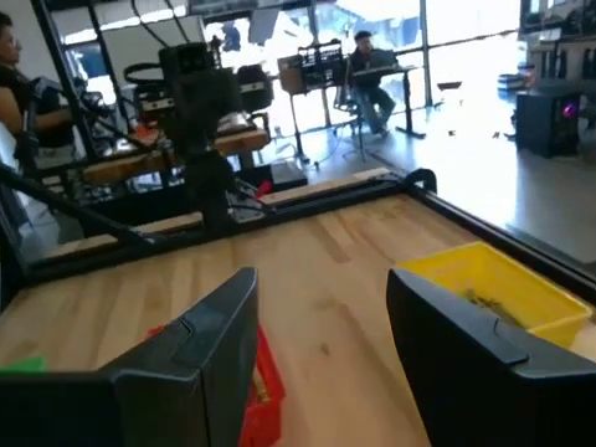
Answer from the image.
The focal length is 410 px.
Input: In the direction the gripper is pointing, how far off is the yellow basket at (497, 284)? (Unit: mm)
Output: 298 millimeters
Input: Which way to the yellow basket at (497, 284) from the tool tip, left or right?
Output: right
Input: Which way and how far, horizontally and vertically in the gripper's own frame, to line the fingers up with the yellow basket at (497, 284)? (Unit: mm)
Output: right: 213 millimeters, down: 165 millimeters
